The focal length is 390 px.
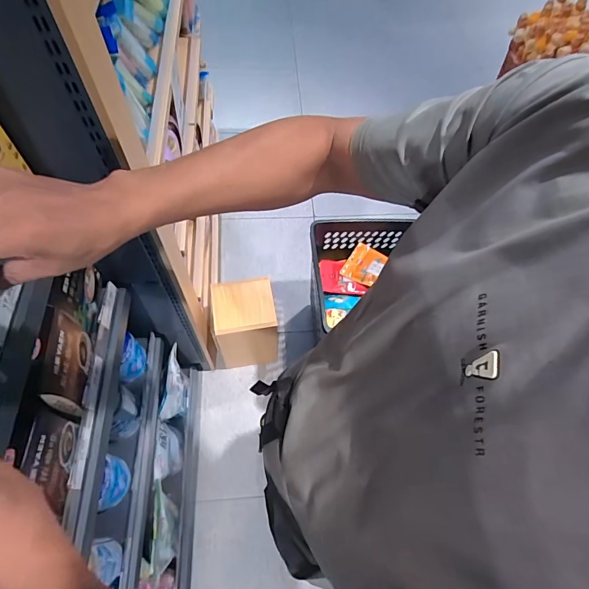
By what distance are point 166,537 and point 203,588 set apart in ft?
1.102

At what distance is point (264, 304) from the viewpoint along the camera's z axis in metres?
1.285

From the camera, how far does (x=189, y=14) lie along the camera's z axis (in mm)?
1377

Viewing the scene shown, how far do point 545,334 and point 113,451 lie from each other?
1013mm

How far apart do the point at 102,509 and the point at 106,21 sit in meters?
0.984

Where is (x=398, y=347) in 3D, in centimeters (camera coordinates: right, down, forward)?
(8.7, 4.4, 32.7)

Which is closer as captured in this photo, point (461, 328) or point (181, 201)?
point (461, 328)

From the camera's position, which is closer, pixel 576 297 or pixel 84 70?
pixel 576 297

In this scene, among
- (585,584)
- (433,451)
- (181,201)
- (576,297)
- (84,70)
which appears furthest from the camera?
(84,70)

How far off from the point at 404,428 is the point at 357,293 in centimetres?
100.5

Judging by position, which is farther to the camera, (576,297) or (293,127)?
(293,127)

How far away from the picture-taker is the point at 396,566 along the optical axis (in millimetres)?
266

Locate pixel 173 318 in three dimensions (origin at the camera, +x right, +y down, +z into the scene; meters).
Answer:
(-0.339, 0.067, 1.096)

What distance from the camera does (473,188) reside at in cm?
29.5

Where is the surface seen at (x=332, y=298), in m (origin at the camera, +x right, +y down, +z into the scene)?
(0.126, 0.014, 1.291)

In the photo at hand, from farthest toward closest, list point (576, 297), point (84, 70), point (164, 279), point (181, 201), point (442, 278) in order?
point (164, 279) > point (84, 70) > point (181, 201) > point (442, 278) > point (576, 297)

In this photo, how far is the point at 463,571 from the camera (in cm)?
22.3

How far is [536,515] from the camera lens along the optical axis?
197 mm

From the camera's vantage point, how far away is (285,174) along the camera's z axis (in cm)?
40.7

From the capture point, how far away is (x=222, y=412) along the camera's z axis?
143.4 cm

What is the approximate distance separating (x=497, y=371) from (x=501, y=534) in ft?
0.283

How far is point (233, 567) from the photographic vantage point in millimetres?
1224

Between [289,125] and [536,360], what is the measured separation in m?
0.316
